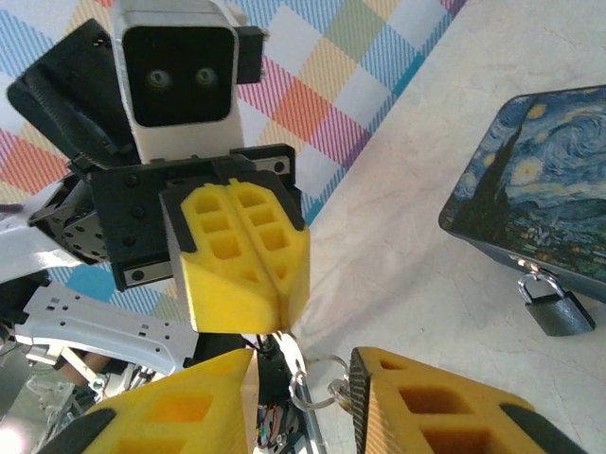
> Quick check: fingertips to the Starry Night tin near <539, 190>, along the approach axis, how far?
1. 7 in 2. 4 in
1. 7 in
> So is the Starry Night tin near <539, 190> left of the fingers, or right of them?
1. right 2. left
1. right
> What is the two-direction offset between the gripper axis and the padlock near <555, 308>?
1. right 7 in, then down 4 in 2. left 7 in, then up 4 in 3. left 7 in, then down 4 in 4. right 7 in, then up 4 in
1. right 7 in, then down 4 in
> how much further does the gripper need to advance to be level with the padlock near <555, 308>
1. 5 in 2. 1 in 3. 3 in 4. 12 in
1. 5 in
